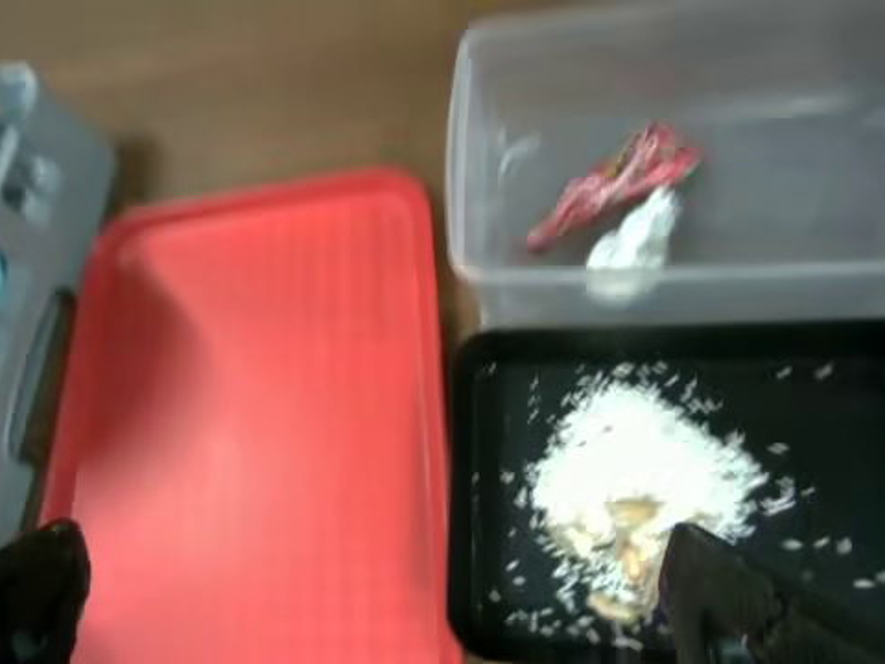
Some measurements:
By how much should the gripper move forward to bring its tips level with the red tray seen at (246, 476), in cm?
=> Roughly 26.6 cm.
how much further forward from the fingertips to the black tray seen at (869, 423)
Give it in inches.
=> Roughly 8.5 in.
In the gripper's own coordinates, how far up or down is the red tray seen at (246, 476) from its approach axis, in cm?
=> Down by 19.6 cm.
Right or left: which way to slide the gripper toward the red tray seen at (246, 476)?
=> Left.
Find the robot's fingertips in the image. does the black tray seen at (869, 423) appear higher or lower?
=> Higher.
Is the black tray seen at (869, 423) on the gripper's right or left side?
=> Right.
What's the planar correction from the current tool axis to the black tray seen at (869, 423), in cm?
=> Right by 28.1 cm, down by 11.7 cm.
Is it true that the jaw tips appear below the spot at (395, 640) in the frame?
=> No.
